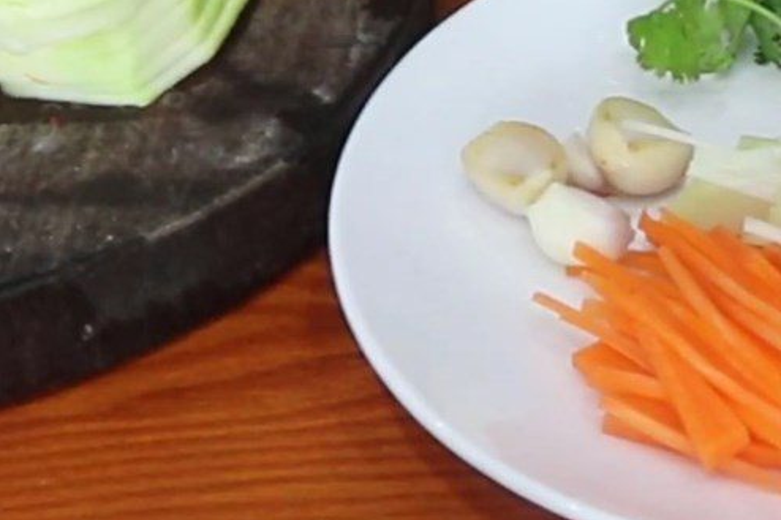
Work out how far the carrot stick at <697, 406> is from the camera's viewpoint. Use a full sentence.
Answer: In this image, the depth of the carrot stick at <697, 406> is roughly 66.5 cm.
